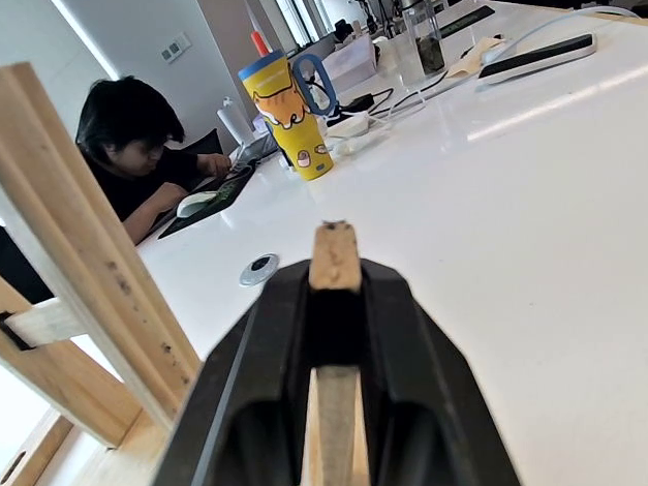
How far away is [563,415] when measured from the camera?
138 millimetres

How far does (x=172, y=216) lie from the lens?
0.95m

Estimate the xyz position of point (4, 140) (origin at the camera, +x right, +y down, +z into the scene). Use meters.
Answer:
(-0.118, -0.038, 0.117)

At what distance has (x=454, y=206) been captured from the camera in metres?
0.31

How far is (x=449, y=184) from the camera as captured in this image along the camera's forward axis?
34.6cm

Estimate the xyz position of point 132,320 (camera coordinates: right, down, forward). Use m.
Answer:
(-0.096, 0.039, 0.156)

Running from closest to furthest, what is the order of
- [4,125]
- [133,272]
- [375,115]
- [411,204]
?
[4,125] → [133,272] → [411,204] → [375,115]

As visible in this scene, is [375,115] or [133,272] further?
[375,115]

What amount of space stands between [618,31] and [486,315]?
0.54 meters

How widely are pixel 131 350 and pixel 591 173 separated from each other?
0.35m

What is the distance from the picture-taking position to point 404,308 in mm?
69

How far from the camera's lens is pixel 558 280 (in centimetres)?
19.3

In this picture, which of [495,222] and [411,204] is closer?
[495,222]

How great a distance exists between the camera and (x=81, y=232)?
5.48 inches

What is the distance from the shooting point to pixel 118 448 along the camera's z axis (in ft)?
0.75

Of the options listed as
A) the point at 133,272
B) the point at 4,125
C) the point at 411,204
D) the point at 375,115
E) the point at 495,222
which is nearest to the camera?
the point at 4,125

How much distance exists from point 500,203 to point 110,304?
297 mm

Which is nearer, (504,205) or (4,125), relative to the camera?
(4,125)

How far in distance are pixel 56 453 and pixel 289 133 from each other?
0.52 metres

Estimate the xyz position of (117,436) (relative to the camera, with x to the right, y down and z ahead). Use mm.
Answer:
(-155, 145, 229)

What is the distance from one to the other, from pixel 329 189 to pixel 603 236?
36.1cm

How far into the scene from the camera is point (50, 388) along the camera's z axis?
0.21 m

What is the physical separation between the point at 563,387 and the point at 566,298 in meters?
0.06
